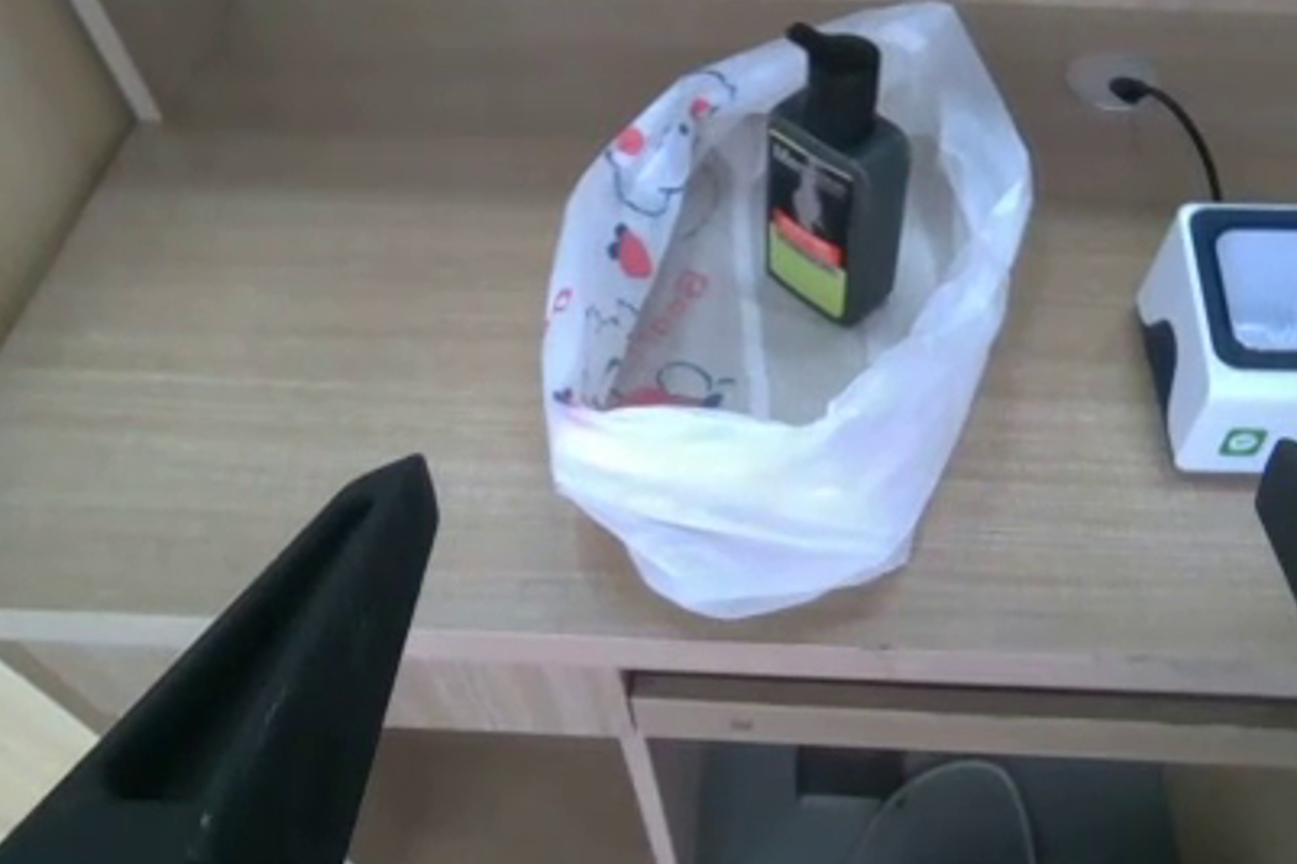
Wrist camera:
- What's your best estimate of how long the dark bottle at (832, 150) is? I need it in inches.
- 5.1 inches
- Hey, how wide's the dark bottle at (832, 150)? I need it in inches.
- 2.6 inches
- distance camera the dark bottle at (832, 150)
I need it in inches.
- 18.5 inches
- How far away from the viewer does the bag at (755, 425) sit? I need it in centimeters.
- 38.4 centimeters
